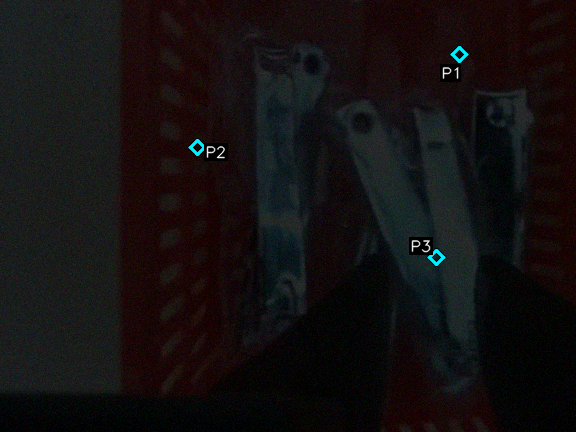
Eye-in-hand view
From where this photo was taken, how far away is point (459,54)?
0.159 m
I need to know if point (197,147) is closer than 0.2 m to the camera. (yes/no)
yes
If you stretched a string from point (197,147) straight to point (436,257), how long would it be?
0.066 m
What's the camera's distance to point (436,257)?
0.149 m
